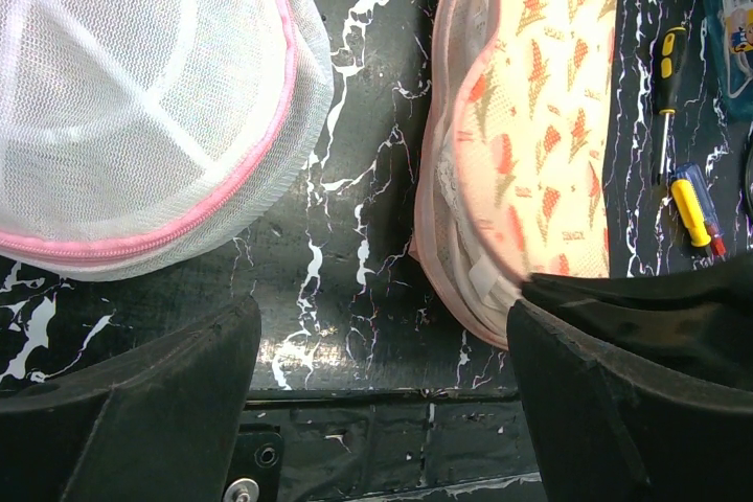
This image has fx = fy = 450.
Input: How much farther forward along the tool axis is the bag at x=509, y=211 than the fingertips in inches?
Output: 4.6 in
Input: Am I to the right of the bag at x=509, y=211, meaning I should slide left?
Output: No
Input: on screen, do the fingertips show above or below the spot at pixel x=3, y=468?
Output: Above
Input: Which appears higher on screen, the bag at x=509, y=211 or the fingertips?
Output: The bag at x=509, y=211
